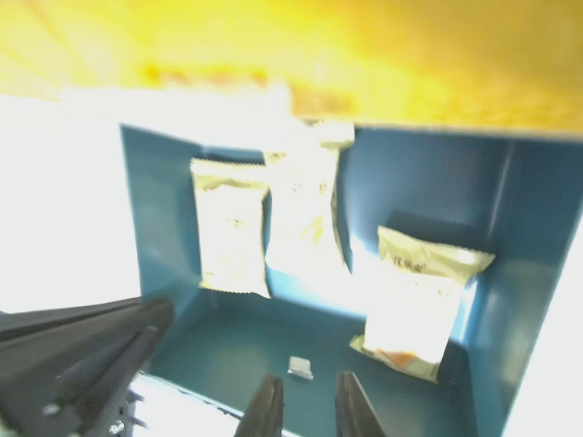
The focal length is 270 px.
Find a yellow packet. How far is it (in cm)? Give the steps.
Position in the image: (426, 272)
Endpoints: (403, 372), (436, 243)
Apparent size = √((436 − 403)² + (372 − 243)²) = 133 px
True size ≈ 8.6 cm
Distance = focal length × true size ÷ apparent size = 270 × 8.6 ÷ 133 = 17.5 cm
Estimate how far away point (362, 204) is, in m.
0.19
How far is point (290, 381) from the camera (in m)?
0.18
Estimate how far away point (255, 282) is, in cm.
21.4
